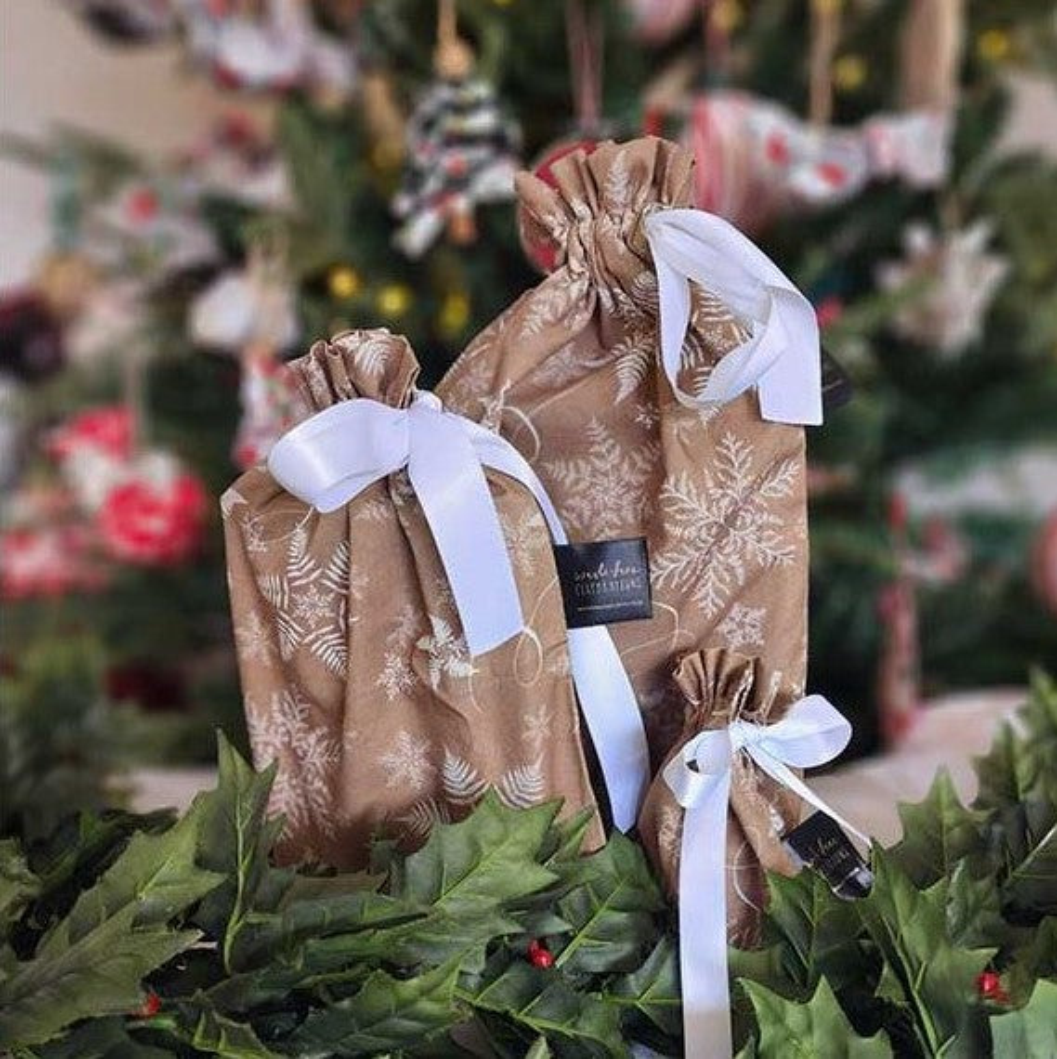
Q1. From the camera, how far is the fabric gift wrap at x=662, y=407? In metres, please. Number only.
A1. 1.31

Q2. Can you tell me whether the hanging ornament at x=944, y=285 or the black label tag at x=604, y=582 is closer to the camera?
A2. black label tag

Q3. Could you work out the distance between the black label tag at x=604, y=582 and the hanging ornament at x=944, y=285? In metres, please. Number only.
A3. 1.09

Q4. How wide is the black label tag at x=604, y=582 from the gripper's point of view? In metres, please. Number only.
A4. 0.05

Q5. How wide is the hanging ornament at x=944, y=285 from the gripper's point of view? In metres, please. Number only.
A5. 0.11

